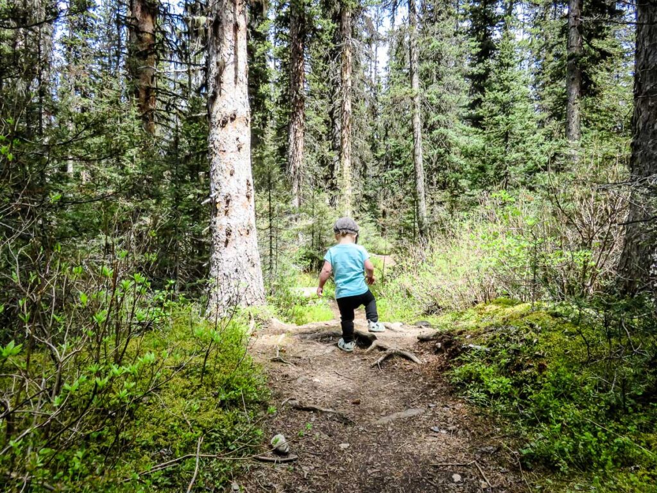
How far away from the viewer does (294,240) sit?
1131 cm

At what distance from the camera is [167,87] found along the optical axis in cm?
1188

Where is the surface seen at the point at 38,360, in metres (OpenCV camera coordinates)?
(-2.53, 0.99, 2.94)

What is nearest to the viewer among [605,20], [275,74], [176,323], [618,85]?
[605,20]

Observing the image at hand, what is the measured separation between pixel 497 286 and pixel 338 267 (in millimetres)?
3305

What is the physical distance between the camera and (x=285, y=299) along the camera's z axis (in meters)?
8.30

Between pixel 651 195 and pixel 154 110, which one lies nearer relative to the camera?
pixel 651 195

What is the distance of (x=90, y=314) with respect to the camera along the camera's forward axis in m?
2.58

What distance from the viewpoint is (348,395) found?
3594mm

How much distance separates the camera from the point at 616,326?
2764 millimetres

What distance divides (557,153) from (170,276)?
563 inches

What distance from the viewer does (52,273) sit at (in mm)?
3002

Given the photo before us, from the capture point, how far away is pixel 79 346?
1893mm

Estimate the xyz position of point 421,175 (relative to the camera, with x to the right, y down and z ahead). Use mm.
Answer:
(3855, -2928, 13906)

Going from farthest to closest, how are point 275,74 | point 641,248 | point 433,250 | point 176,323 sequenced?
1. point 275,74
2. point 433,250
3. point 176,323
4. point 641,248

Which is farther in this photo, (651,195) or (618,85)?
(618,85)

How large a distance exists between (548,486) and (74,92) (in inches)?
633

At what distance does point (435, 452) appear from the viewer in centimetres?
264

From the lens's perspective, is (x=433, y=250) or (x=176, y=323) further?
(x=433, y=250)

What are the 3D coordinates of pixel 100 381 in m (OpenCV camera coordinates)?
(-1.10, 0.65, 1.63)

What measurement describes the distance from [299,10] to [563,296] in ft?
44.7

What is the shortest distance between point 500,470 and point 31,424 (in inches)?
109

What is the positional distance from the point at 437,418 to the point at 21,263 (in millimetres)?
5059
